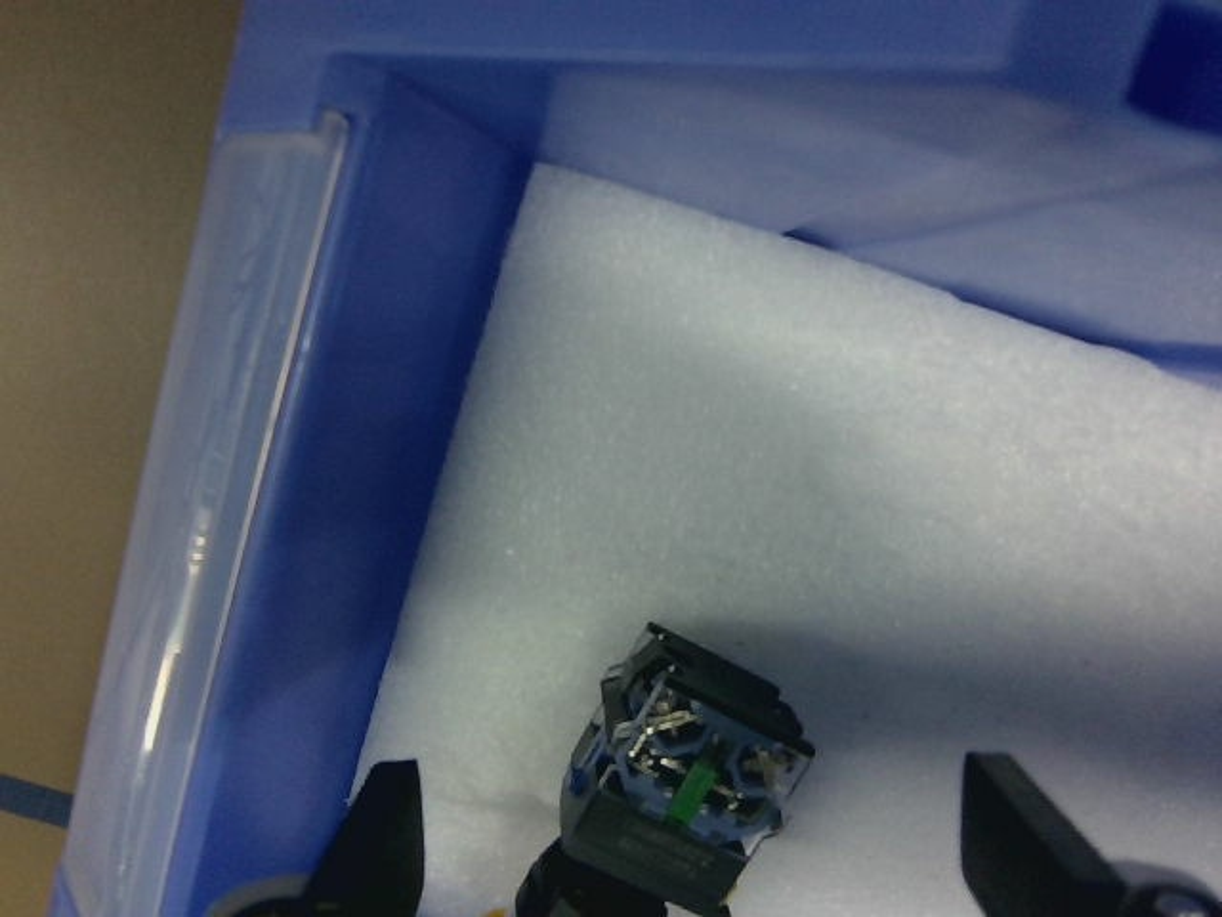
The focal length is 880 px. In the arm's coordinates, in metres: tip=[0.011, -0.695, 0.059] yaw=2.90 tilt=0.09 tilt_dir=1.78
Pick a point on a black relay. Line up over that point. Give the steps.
Black relay: pixel (697, 763)
Where the gripper would land: (684, 779)
Offset right in the picture ≈ 0.002 m
Offset up in the picture ≈ 0.003 m
Picture right, in the arm's axes = (cos(yaw), sin(yaw)) = (cos(2.90), sin(2.90)) = (-0.971, 0.239)
Picture up, in the arm's axes = (-sin(yaw), cos(yaw)) = (-0.239, -0.971)
Move = offset right × picture right + offset up × picture up = 0.002 × (-0.971, 0.239) + 0.003 × (-0.239, -0.971) = (-0.003, -0.002) m
Target = tip + move = (0.011, -0.695) + (-0.003, -0.002) = (0.008, -0.697) m
Distance to move = √((-0.003)² + (-0.002)²) = 0.004 m
Lined up to begin with (within 0.02 m)? 0.004 < 0.02, so yes
